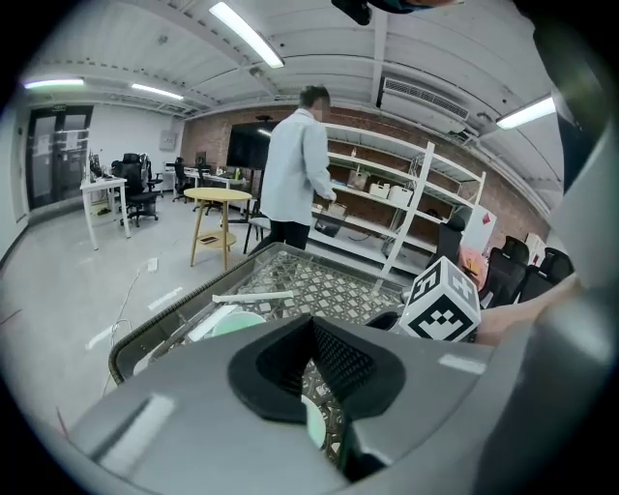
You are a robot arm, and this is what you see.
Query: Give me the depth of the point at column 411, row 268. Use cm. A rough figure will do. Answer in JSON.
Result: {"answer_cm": 207}
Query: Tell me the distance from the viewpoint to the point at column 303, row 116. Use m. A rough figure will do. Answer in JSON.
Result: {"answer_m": 0.71}
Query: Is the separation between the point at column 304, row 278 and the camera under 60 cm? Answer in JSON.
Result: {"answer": true}
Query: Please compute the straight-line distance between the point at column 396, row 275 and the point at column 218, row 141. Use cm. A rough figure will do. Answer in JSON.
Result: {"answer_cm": 506}
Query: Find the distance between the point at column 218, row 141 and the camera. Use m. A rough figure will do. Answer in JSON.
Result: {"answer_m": 3.03}
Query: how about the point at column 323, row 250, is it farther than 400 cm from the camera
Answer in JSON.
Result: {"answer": false}
